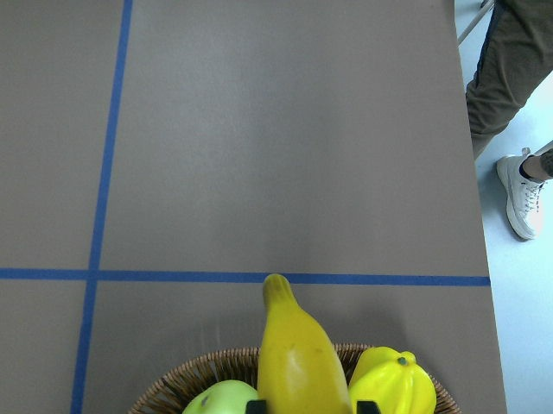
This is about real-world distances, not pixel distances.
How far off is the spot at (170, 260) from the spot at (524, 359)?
I'd say 50.8 inches.
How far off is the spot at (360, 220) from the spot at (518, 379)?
I'd say 45.6 inches.
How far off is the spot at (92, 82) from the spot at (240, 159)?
I'd say 7.3 inches.
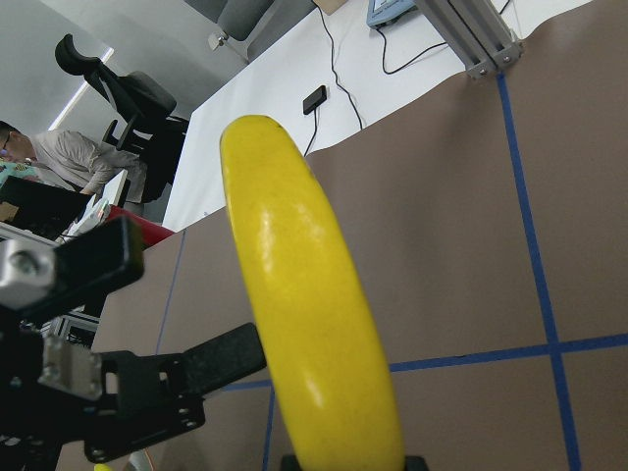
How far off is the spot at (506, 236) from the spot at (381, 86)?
I'd say 21.9 inches.
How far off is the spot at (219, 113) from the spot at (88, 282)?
I'd say 59.5 inches.
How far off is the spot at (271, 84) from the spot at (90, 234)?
I'd say 50.6 inches.
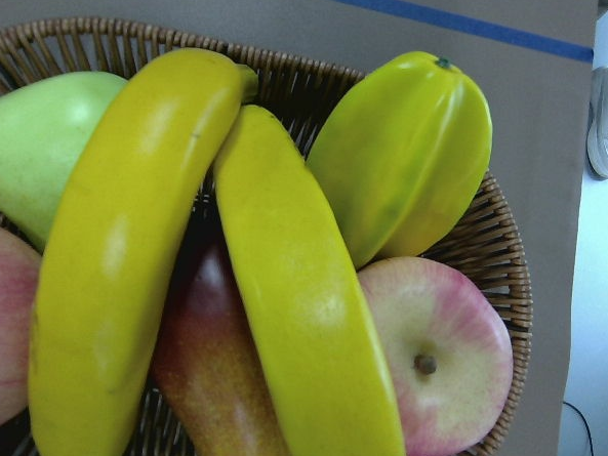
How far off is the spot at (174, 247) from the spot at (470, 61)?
I'd say 8.9 inches.
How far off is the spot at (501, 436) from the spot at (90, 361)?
I'd say 7.4 inches.
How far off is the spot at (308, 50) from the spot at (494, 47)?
I'd say 4.5 inches.
